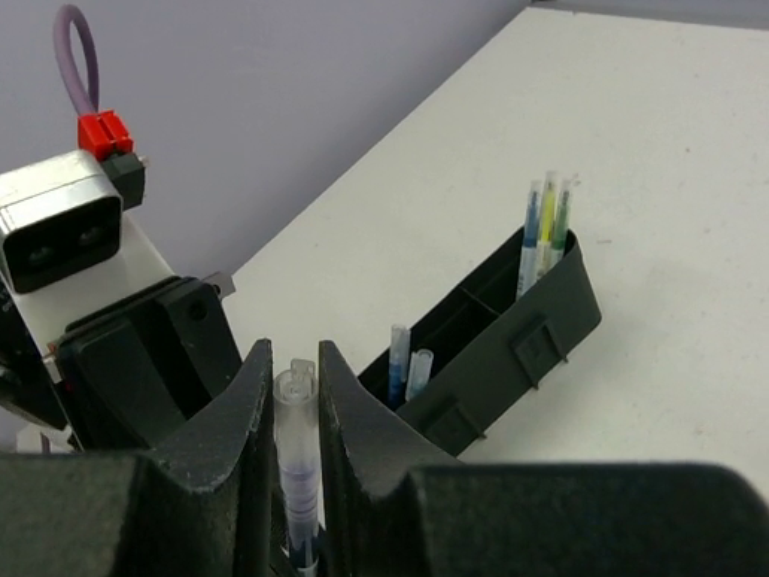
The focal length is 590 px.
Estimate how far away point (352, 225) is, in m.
0.747
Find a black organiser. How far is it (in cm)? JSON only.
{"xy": [495, 343], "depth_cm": 43.2}
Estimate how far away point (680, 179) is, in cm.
53.1
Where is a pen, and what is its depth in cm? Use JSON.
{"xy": [528, 248], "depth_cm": 46.0}
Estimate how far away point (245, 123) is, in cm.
78.3
